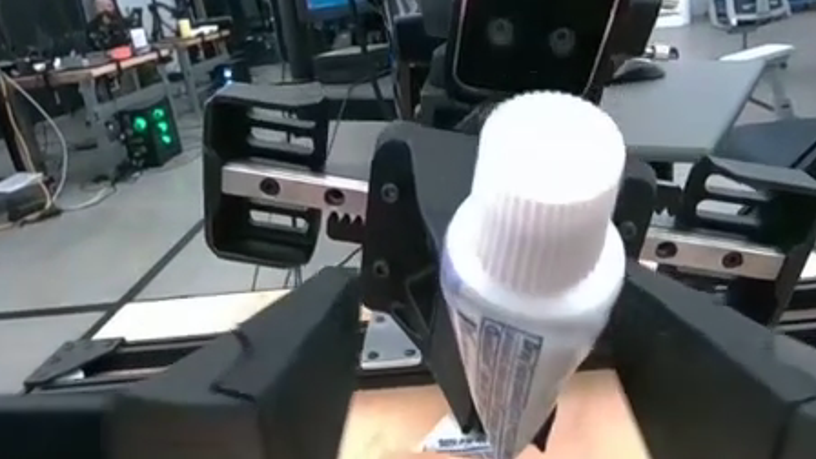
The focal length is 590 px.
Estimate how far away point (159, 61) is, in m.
5.257
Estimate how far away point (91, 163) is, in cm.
453.0
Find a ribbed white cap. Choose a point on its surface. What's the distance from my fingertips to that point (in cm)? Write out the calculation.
Where the fingertips would meet: at (480, 277), depth ~ 11.0 cm
Ribbed white cap: at (543, 161), depth ~ 6.9 cm
Forward = object depth - fingertip depth = 6.9 - 11.0 = -4.1 cm
Right of the fingertips ~ 0.4 cm
Down from the fingertips ~ -2.1 cm
Straight-line distance = sqrt(forward**2 + right**2 + down**2) = sqrt((-4.1)**2 + 0.4**2 + (-2.1)**2) = 4.6 cm
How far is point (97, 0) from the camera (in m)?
5.139
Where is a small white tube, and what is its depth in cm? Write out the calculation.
Position in the image: (532, 266)
Opposite edges: (445, 249), (610, 306)
Span in pixels = sqrt((610 - 445)**2 + (306 - 249)**2) = 175 px
Actual span ~ 2.3 cm
Distance from the camera = focal length * actual span / span in pixels = 590 * 2.3 / 175 = 7.8 cm
